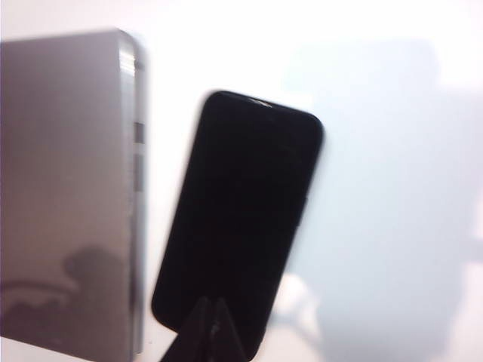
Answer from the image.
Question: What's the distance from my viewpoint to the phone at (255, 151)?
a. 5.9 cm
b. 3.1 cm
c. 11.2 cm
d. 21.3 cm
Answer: d

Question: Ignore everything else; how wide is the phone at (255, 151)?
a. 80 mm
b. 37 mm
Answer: a

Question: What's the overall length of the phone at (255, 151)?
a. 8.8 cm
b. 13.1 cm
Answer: b

